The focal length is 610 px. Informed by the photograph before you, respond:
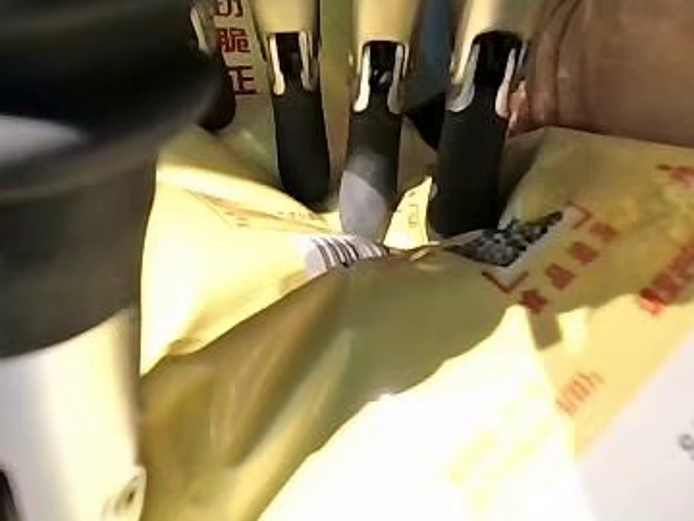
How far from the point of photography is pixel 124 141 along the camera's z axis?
0.180ft

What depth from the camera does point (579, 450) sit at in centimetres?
9.5

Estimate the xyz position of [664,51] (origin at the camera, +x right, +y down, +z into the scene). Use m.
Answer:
(0.067, -0.045, 0.135)

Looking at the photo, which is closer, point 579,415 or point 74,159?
point 74,159

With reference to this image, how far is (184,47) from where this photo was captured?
5.9cm

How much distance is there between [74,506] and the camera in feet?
0.262

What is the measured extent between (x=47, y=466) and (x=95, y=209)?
0.118 ft

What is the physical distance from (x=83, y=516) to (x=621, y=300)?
0.089 m

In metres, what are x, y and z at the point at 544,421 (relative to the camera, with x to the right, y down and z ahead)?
(0.030, 0.025, 0.098)

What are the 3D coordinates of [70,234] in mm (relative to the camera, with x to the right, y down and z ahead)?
(-28, -3, 59)

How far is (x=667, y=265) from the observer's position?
0.350 ft

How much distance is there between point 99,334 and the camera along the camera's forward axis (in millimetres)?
69

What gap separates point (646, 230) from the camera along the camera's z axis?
0.367ft

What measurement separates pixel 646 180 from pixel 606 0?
48mm

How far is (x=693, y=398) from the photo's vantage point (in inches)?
3.72

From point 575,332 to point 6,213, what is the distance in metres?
0.087

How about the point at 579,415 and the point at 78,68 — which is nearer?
the point at 78,68

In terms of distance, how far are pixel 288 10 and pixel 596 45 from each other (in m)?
0.073

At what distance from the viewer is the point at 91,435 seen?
75 mm

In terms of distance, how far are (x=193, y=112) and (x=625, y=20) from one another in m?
0.116

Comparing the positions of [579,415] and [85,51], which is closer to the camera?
[85,51]
